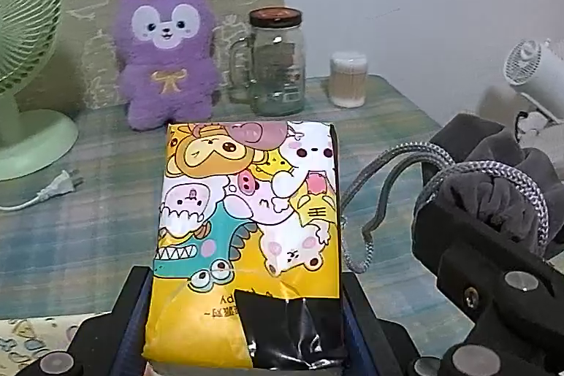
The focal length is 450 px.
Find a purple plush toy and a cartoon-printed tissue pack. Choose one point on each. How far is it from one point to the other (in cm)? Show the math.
Purple plush toy: at (163, 33), depth ~ 56.8 cm
Cartoon-printed tissue pack: at (244, 303), depth ~ 10.0 cm
Gap in the image plane ~ 22.7 cm
Depth gap = 56.8 - 10.0 = 46.8 cm
Distance = sqrt(gap in the image plane**2 + depth gap**2) = sqrt(22.7**2 + 46.8**2) = 52.0 cm
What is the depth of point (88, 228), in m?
0.436
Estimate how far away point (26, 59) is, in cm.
46.0
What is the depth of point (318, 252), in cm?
10.9
